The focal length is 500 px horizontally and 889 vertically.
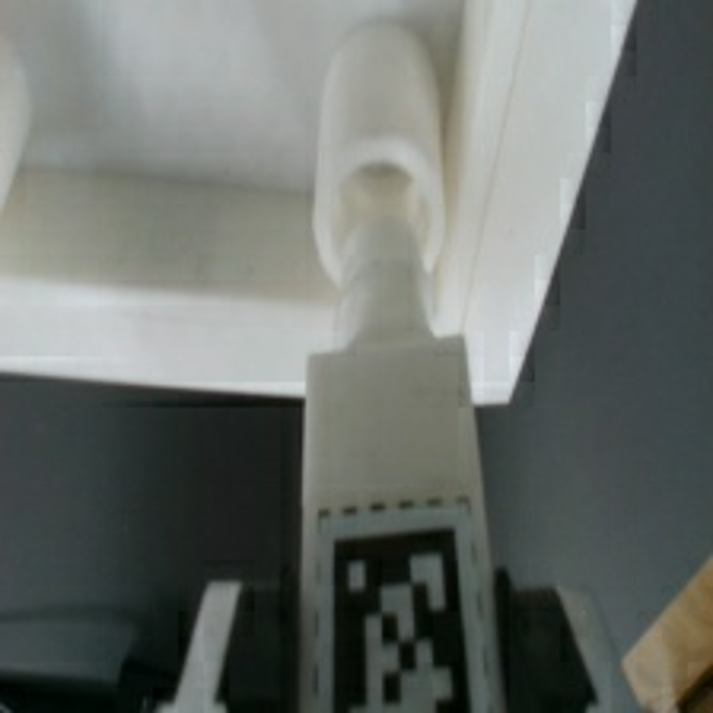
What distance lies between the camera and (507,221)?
128 millimetres

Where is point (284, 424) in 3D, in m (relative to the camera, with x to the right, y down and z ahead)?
(-0.035, 0.019, 0.228)

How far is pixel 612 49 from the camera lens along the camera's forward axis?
0.344ft

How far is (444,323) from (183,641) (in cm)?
28.9

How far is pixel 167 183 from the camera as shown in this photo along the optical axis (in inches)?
6.19

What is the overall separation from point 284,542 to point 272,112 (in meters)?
0.172

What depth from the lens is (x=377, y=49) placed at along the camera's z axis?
12.8 centimetres

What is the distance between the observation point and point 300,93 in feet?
0.468

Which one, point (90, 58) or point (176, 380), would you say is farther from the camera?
point (176, 380)

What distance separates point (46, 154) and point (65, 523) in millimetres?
164

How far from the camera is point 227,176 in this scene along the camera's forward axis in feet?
0.513

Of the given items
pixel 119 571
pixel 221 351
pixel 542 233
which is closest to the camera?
pixel 542 233

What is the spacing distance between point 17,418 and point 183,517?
8.1cm

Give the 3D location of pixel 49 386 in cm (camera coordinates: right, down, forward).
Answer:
(-13.4, 0.9, 21.6)

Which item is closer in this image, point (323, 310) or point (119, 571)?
point (323, 310)

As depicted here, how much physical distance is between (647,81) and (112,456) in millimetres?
235

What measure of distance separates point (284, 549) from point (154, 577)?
8.8 cm

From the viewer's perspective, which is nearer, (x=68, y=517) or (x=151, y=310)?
(x=151, y=310)

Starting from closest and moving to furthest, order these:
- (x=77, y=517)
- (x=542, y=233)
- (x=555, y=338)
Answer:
(x=542, y=233) → (x=555, y=338) → (x=77, y=517)

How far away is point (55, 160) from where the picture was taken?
0.155 meters

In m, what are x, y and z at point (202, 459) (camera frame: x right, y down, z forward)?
(-0.077, 0.030, 0.242)

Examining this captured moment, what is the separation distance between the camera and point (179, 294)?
14.5 centimetres

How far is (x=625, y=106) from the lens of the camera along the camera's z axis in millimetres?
147
